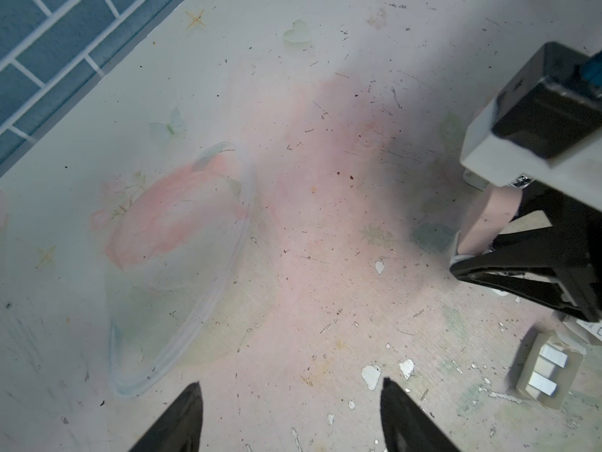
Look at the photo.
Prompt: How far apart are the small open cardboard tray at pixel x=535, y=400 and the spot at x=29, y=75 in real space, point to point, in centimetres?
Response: 62.2 cm

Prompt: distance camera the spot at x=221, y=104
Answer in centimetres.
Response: 31.6 cm

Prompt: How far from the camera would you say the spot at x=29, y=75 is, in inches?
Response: 11.6 in

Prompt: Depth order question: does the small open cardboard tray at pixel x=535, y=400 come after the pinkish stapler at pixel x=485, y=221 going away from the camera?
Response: yes

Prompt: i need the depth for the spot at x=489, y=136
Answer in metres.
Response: 0.120 m

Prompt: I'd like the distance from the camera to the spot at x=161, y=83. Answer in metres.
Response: 0.325 m

